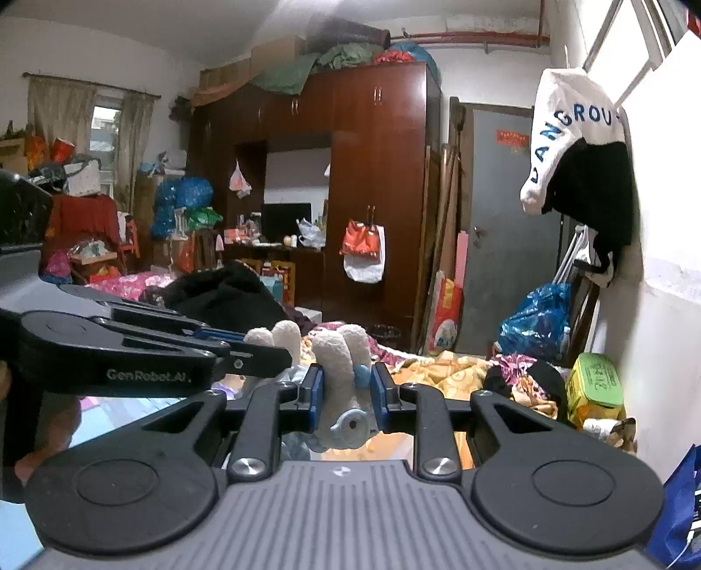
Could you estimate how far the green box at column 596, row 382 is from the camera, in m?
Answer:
0.78
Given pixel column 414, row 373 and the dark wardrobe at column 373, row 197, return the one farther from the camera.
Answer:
dark wardrobe at column 373, row 197
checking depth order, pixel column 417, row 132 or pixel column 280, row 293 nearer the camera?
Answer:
pixel column 417, row 132
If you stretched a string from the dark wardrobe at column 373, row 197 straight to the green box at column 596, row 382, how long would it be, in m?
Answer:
1.96
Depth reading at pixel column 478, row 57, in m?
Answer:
2.21
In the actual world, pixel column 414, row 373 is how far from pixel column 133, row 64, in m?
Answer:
4.12
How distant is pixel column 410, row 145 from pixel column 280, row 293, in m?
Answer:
1.52
